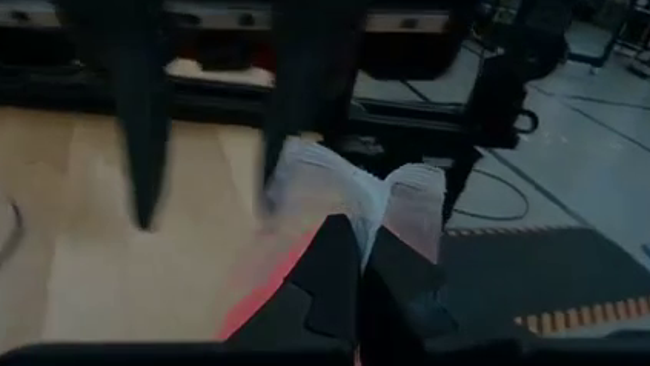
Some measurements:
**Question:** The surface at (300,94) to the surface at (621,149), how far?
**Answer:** 4.00 m

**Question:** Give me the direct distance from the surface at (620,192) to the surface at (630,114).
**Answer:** 2.18 m

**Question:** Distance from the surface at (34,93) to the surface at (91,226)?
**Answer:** 0.18 m

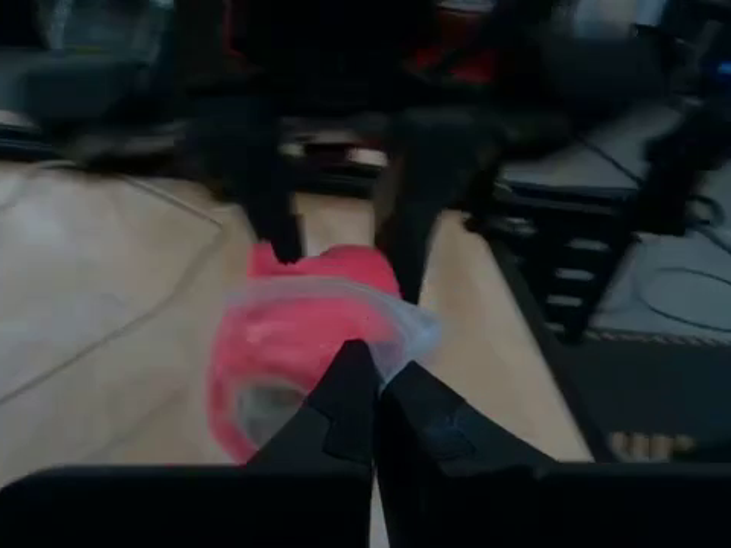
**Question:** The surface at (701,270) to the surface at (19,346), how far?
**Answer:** 2.66 m

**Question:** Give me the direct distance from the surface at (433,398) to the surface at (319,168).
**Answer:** 0.56 m

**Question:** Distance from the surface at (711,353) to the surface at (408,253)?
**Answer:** 2.03 m

